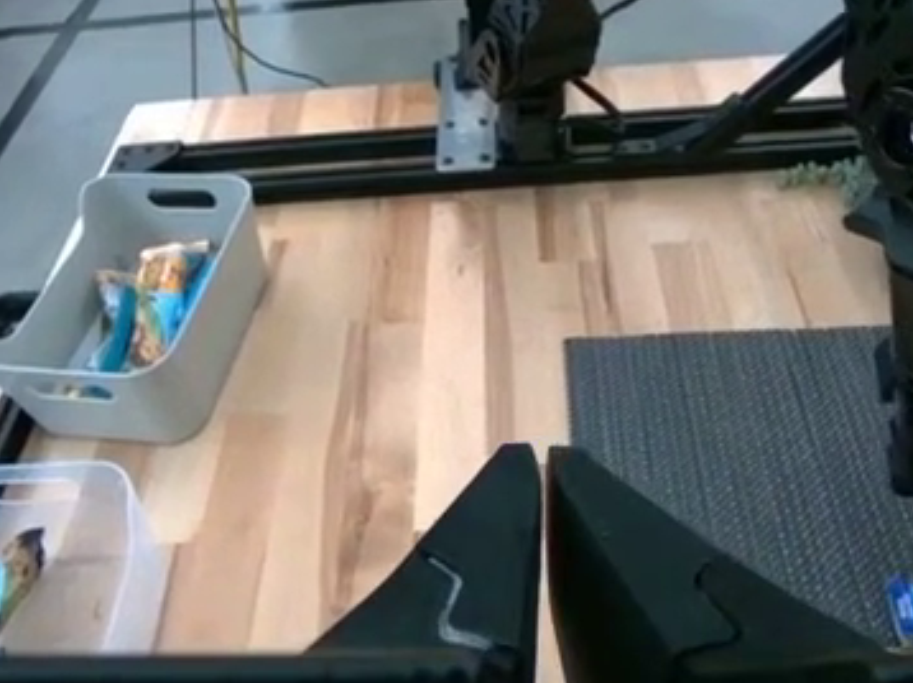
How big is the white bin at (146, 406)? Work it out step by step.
Actual span ≈ 22.0 cm
Edge pixels: (53, 432), (235, 179)
Span in pixels = √((235 - 53)² + (432 - 179)²) = 312 px
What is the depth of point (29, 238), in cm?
209.2
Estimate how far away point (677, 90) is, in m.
0.759
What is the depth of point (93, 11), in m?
2.948
